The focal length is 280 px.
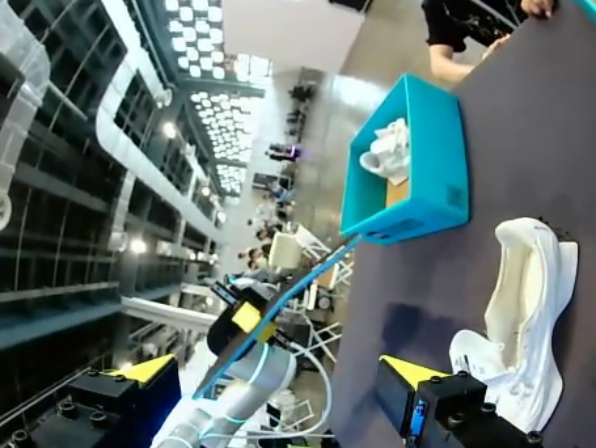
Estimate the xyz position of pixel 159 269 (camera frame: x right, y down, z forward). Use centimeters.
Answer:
(-397.1, 121.5, 711.8)

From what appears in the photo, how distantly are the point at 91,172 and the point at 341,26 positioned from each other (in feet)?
18.851

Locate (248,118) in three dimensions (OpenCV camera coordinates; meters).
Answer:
(-1.358, -3.034, 7.383)

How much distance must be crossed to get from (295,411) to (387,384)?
13.920ft

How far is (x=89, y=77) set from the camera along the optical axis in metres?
3.487

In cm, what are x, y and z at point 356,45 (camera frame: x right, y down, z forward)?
(120.7, -358.7, 457.2)

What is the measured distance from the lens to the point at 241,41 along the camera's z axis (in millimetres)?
5094

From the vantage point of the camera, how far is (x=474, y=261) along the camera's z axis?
407 millimetres

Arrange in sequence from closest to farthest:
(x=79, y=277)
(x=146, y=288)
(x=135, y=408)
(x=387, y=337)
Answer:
1. (x=135, y=408)
2. (x=387, y=337)
3. (x=79, y=277)
4. (x=146, y=288)

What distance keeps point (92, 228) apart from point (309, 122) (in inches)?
235.67

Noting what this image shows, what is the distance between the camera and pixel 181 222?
7.307m

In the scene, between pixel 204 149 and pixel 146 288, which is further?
pixel 204 149

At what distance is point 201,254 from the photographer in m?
7.463

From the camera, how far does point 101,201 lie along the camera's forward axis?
189.06 inches

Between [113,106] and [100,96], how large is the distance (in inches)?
15.45

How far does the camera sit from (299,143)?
760.8 centimetres

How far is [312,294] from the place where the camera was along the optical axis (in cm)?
241.8

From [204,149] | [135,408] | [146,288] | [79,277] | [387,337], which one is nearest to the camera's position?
[135,408]

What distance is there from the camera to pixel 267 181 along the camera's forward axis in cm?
743.0

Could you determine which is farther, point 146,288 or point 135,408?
point 146,288

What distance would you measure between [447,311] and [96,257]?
6549mm

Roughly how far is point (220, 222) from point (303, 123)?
366.0 cm

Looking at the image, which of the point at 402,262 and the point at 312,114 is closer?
the point at 402,262
